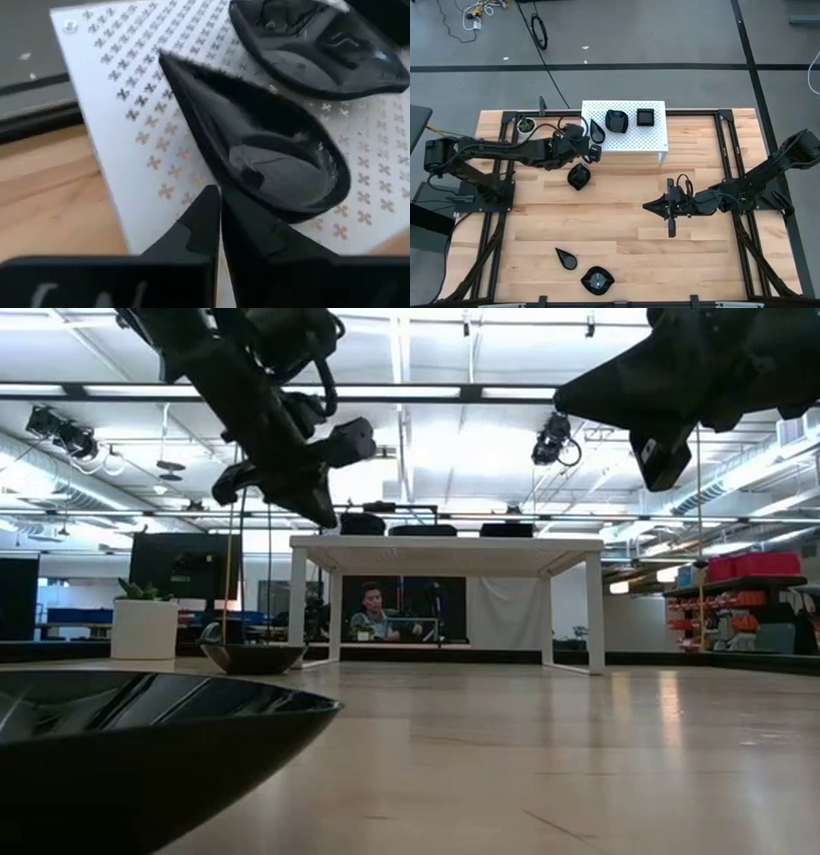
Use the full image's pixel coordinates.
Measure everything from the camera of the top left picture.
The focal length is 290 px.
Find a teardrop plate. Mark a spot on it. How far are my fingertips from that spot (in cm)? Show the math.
Where the fingertips would meet: pixel (221, 201), depth ≈ 11.0 cm
Teardrop plate: pixel (254, 133), depth ≈ 12.7 cm
Forward = object depth - fingertip depth = 12.7 - 11.0 = 1.7 cm
Right of the fingertips ≈ 1.6 cm
Down from the fingertips ≈ -2.7 cm
Total distance = √(forward² + right² + down²) = √(1.7² + 1.6² + (-2.7)²) = 3.6 cm
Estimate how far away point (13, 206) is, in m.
0.257
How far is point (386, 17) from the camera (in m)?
0.220
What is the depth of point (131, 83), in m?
0.166
